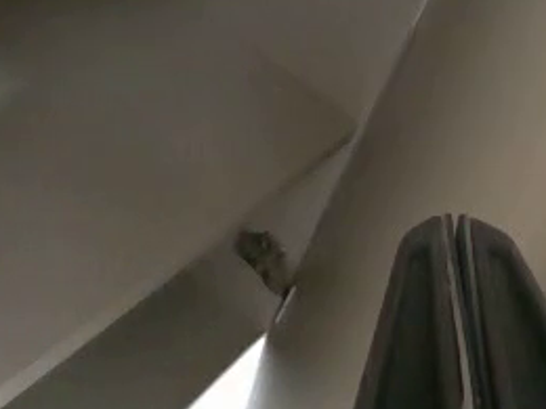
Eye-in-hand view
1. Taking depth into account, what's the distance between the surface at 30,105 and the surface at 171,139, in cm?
7.8 cm
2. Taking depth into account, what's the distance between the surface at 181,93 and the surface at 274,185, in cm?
9.0 cm
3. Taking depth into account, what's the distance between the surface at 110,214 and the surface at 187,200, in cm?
4.4 cm
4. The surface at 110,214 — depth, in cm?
38.5 cm
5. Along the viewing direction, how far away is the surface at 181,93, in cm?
47.0 cm
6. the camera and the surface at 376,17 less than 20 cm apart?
no
